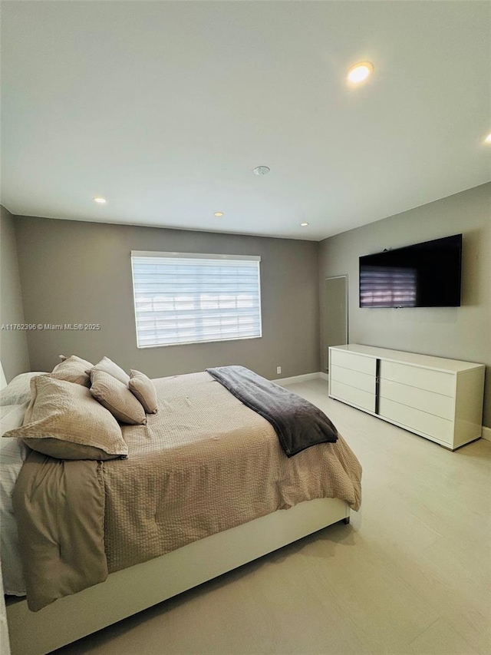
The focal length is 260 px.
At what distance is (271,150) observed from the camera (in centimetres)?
187

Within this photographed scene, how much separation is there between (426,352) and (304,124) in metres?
2.82

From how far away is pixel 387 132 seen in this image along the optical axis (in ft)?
5.63

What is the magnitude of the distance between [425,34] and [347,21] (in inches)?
14.0

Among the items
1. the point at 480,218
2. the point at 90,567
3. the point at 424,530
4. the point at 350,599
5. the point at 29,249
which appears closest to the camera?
the point at 90,567

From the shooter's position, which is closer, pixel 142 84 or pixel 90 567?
pixel 90 567

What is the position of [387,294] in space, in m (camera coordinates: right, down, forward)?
(1.88, -0.44, 3.45)

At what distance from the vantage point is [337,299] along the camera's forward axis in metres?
4.43

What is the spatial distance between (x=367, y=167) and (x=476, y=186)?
1342mm

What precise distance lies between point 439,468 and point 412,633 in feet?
4.76

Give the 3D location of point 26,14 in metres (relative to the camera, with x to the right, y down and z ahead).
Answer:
(-0.83, -1.19, 0.99)

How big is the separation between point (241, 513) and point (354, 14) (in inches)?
88.9

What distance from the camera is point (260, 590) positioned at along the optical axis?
1324mm

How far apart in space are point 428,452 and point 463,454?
0.99 ft

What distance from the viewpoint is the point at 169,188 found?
2.45 metres

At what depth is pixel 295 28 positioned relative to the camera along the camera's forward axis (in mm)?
1070

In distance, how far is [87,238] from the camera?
3293 millimetres

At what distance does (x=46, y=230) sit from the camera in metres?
3.11

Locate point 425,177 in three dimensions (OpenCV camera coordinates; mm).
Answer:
(1644, -1367, 2377)

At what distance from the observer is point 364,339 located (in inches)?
156

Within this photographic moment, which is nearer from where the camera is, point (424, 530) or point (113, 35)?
point (113, 35)

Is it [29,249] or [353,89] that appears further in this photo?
[29,249]

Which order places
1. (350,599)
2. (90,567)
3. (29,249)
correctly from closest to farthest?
(90,567) < (350,599) < (29,249)
